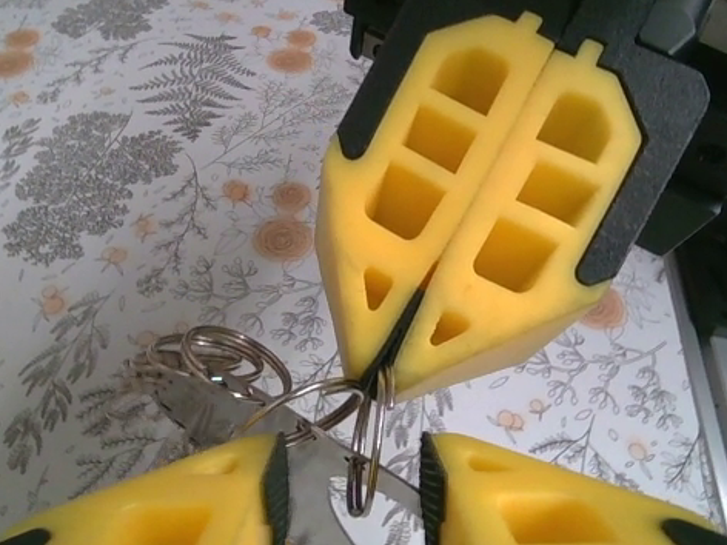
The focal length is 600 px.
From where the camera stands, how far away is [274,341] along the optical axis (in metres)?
0.343

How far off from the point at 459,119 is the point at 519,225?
2.0 cm

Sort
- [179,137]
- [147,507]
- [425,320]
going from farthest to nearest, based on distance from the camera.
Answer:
1. [179,137]
2. [425,320]
3. [147,507]

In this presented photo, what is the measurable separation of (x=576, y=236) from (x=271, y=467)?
0.189ft

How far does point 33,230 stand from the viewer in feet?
1.234

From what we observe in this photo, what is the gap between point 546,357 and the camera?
35.5 centimetres

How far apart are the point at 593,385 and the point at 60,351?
298 mm

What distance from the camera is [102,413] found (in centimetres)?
30.5

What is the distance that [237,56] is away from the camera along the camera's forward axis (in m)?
0.528

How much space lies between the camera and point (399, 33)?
0.101m

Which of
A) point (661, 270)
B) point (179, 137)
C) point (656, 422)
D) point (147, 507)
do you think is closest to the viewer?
point (147, 507)

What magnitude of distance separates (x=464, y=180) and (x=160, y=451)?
0.829 feet

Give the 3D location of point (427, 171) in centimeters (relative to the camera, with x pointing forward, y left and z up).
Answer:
(9.7, -1.0, 1.6)

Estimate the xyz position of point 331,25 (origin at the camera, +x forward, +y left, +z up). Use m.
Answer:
(0.578, 0.031, 0.244)

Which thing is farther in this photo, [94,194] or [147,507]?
[94,194]

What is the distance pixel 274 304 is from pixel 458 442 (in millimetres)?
281

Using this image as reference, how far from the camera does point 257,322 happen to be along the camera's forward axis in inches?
13.77

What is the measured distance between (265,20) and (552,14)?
52.6 centimetres

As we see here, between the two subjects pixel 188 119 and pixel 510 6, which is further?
pixel 188 119

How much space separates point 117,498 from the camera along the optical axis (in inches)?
2.79

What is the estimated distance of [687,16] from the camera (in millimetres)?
100

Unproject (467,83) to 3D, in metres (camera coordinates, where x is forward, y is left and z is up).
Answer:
(0.105, -0.018, 0.034)

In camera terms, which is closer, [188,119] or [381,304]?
[381,304]
